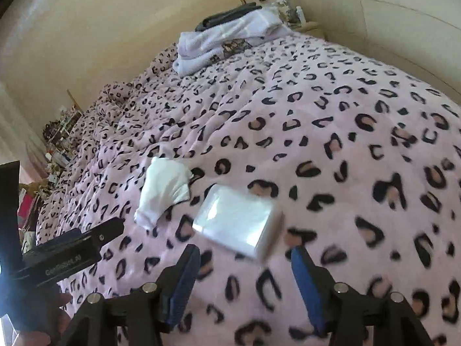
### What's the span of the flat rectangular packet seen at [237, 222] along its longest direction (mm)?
Somewhere around 91 millimetres.

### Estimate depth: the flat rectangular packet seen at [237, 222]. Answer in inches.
About 7.9 inches.

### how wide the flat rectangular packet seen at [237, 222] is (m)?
Probably around 0.064 metres.

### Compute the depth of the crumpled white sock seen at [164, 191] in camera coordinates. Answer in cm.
Looks like 27.4 centimetres.

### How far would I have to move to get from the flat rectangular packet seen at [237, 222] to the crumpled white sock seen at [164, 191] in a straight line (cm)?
Roughly 13.5 centimetres in a straight line.

